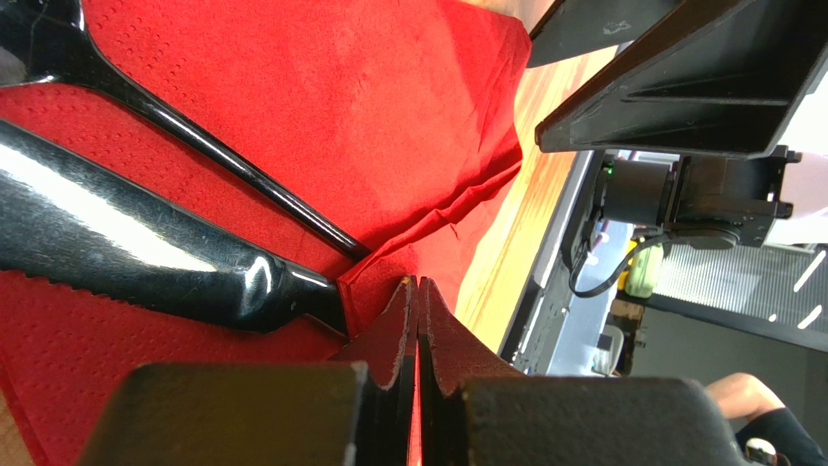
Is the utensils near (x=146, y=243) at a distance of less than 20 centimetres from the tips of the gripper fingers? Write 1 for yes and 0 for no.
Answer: 1
